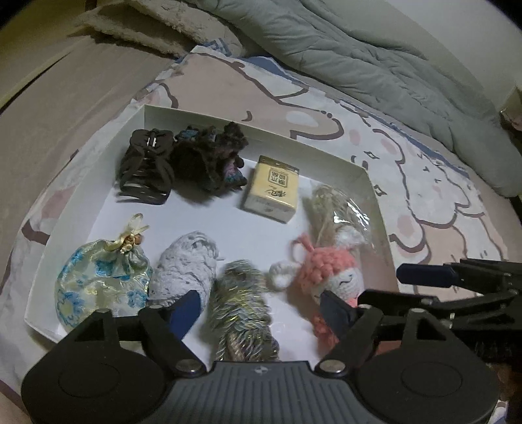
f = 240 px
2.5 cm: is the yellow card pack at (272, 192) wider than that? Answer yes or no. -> yes
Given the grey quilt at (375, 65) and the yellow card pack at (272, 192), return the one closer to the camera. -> Closer: the yellow card pack
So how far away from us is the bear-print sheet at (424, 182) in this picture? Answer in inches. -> Maybe 18.2 in.
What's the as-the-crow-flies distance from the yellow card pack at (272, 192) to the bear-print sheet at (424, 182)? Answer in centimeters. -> It's about 42.8 cm.
